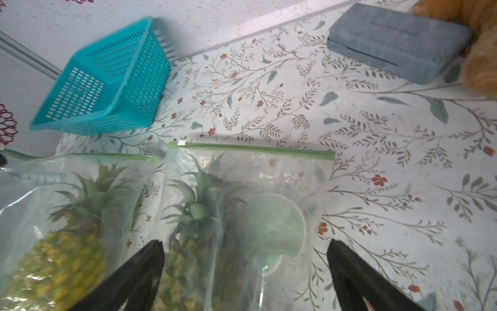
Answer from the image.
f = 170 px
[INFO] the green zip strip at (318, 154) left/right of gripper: right
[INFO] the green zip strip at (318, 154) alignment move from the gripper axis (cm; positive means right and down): 10, 2
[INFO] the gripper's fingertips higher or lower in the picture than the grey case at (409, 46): lower
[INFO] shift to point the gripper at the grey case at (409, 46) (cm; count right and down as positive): 21, -10
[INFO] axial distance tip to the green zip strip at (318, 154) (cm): 15
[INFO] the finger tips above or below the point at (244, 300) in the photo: above
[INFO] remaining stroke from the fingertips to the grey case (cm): 20
